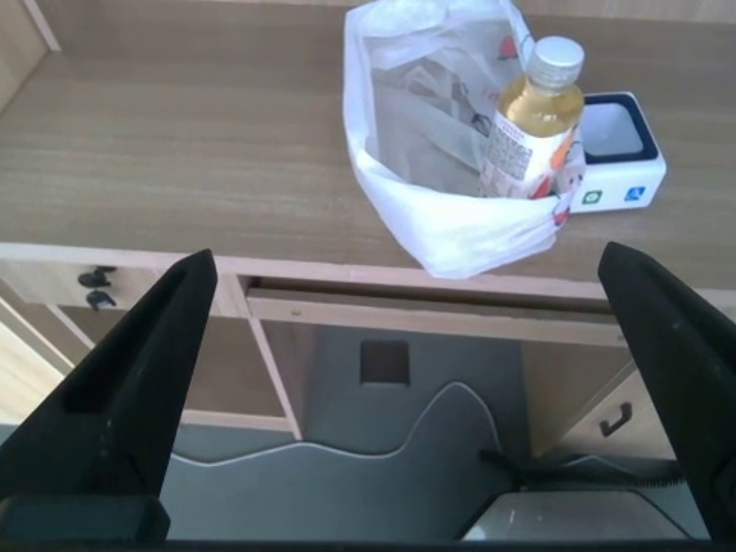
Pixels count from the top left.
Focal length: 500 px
<question>How much is the distance from the bag at 436,154 to the small black handle at 98,282? Roughly is fine.</question>
<answer>About 359 mm.</answer>
<question>How far is the scanner at 621,146 located from the bottle at 534,114? Roughly is fine.</question>
<answer>It's about 140 mm.</answer>
<question>Tell me the distance from the viewpoint to the bag at 436,154. Roughly is fine.</question>
<answer>Maybe 523 mm.</answer>
<question>Assess if the bottle at 534,114 is at a larger distance from the camera than the counter at 175,138.</question>
<answer>no</answer>
<question>Depth of the small black handle at 98,282 from the viewer? Roughly is fine.</question>
<answer>Looks like 489 mm.</answer>
<question>how far away is pixel 14,252 from pixel 655,167
Roughly is fine.</question>
<answer>Close to 591 mm.</answer>
<question>Pixel 175,71 or pixel 14,252: which one is farther away from the camera?</question>
<answer>Pixel 175,71.</answer>
